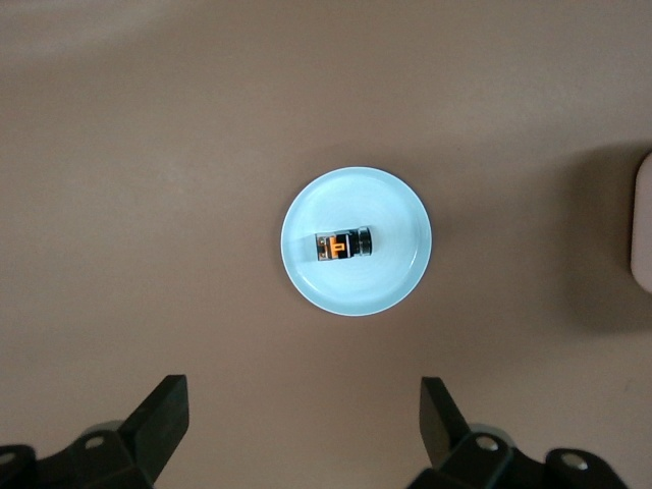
Operator: How far would the fingers have to move in a straight line to touch the plate @ [357, 290]? Tell me briefly.
Robot: The plate @ [357, 290] is 34.9 centimeters away.
Operator: Do I correct left or right to get aligned with the switch @ [344, 246]? Tell me briefly.
Robot: I'm going with right.
Operator: Measure how far the switch @ [344, 246] sits above or below the gripper's centerline in the wrist view. Tell me briefly.
Robot: A correction of 3.9 centimeters up.
Operator: From the fingertips, how far forward (along the gripper axis) is the switch @ [344, 246]? Tell me briefly.
Robot: Still 30.5 centimeters.
